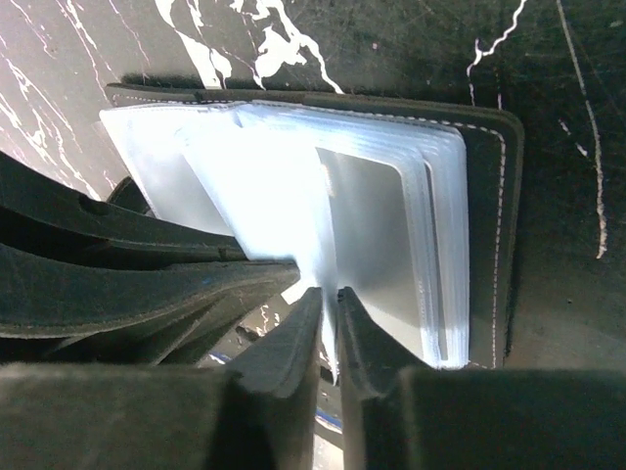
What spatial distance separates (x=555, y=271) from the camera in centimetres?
11.1

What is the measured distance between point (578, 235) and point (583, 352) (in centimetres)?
4.7

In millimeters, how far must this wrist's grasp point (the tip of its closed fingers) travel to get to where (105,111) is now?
119

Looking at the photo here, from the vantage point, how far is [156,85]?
160 mm

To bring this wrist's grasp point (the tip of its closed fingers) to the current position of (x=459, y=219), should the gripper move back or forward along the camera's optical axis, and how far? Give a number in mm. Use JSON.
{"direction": "back", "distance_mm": 43}

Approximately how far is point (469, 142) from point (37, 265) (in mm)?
103

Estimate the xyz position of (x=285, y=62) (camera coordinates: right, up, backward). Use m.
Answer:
(-0.007, 0.047, -0.117)

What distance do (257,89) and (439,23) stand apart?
0.201ft

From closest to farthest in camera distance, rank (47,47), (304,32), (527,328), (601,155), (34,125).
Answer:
(601,155), (304,32), (527,328), (47,47), (34,125)

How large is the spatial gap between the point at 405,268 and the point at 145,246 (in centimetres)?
8.0

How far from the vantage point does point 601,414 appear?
3.0 cm

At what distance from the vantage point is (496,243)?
109 millimetres

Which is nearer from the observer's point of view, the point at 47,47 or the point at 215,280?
the point at 215,280

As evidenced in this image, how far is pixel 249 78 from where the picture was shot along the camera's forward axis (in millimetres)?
129

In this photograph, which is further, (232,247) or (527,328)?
(232,247)

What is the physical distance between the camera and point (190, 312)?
0.145 meters

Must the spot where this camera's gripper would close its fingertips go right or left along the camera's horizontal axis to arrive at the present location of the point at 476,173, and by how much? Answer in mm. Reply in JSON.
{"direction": "right", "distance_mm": 34}

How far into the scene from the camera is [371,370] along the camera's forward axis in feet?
0.251

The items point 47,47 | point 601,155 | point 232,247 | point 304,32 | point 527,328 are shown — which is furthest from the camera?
point 47,47

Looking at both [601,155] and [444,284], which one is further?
[444,284]

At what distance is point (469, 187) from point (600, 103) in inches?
1.29

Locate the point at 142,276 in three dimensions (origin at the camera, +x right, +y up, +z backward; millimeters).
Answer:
(-49, -12, -124)

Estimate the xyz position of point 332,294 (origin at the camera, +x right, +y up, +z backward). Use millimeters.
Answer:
(7, -22, -157)

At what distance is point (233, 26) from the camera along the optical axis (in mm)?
119

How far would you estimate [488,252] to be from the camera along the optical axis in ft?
0.370

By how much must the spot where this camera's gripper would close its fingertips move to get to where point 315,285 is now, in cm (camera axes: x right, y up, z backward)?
(-0.4, 0.1, -1.3)

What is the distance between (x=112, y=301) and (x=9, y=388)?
3.27 inches
